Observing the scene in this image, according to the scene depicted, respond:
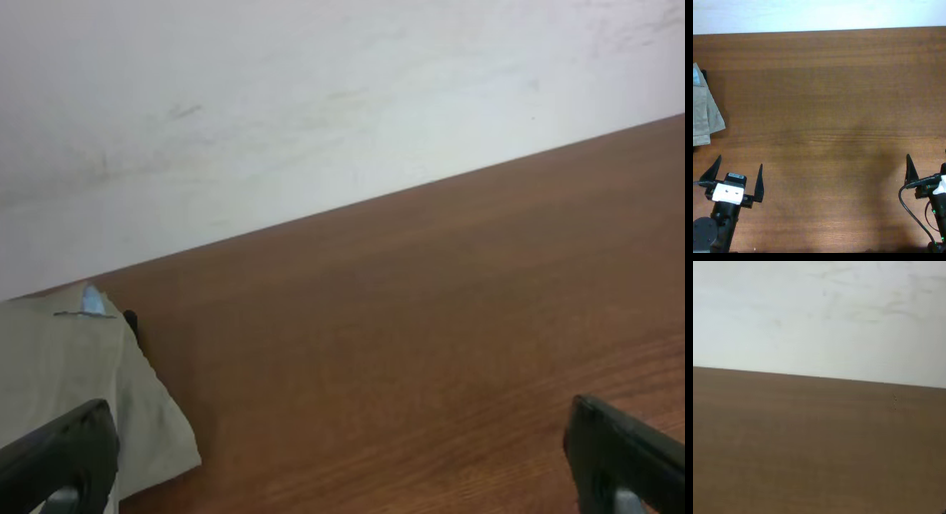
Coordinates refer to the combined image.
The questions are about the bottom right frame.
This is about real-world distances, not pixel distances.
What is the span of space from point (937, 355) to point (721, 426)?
1.325 ft

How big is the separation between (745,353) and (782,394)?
127 millimetres

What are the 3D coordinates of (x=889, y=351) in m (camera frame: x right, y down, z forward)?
(0.125, -0.064, 0.616)

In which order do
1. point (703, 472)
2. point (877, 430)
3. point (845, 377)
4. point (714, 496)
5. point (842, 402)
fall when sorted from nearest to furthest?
point (714, 496) < point (703, 472) < point (877, 430) < point (842, 402) < point (845, 377)

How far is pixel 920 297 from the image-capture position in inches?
22.63

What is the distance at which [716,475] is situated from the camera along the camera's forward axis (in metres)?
0.360

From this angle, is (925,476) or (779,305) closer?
(925,476)

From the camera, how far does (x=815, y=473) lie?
38.2 centimetres

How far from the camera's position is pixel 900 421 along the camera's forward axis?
1.679 ft

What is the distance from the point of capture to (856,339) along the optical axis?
0.608m

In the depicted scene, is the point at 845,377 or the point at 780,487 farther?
the point at 845,377

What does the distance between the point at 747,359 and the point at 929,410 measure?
340 millimetres

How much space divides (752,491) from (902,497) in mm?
163

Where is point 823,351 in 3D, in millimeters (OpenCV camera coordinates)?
(7, -66, 618)

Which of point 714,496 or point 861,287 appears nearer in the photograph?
point 714,496

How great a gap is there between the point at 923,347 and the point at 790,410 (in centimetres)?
27.2

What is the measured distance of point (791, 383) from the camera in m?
0.606

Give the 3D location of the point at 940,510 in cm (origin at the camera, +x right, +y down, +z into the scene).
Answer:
(12.6, 13.0, 35.1)

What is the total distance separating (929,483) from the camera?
38.8 cm

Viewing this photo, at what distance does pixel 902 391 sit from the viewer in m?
0.612

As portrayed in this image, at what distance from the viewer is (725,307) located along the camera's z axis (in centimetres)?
58.6

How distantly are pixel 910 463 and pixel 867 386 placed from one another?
0.720 feet

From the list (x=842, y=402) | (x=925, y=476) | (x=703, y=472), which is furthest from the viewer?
(x=842, y=402)
